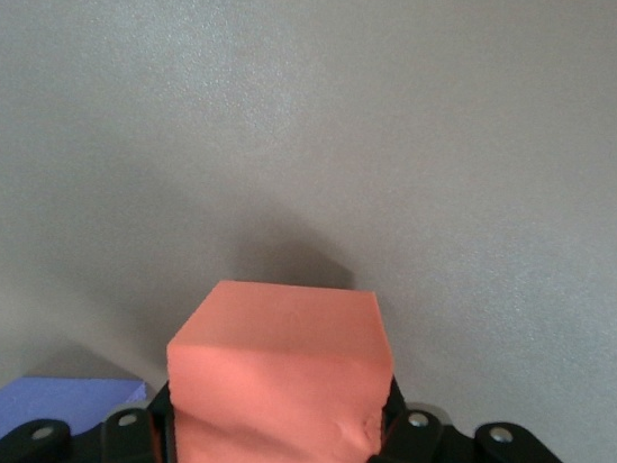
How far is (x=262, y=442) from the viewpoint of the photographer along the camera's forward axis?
120mm

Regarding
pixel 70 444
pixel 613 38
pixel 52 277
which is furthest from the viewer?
pixel 52 277

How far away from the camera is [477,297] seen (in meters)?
0.186

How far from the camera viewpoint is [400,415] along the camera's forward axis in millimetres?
118

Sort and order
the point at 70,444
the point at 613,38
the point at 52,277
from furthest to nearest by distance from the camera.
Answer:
1. the point at 52,277
2. the point at 613,38
3. the point at 70,444

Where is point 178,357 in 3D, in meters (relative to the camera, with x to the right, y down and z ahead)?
(-0.035, 0.034, 0.117)

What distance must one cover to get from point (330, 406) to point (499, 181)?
0.117 m

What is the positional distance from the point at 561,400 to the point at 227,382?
15.7 cm

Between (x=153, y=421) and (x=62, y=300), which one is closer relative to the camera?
(x=153, y=421)

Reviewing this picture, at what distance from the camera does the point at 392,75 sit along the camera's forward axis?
17.4 centimetres

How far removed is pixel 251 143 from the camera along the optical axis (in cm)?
18.0

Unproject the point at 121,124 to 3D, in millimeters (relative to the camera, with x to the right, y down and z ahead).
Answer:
(-78, -45, 181)

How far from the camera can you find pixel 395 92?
175 mm

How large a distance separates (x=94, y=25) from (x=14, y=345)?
14.6 centimetres

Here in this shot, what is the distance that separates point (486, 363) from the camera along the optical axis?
19.0 cm

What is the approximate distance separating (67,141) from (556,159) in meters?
0.204

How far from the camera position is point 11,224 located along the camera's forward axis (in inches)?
7.47

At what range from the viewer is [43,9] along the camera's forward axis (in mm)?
176

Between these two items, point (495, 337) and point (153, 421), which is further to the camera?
point (495, 337)

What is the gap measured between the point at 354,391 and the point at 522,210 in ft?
0.367

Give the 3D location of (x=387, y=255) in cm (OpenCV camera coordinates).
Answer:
(3.3, 1.0, 18.5)

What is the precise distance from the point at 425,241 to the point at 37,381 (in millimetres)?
183
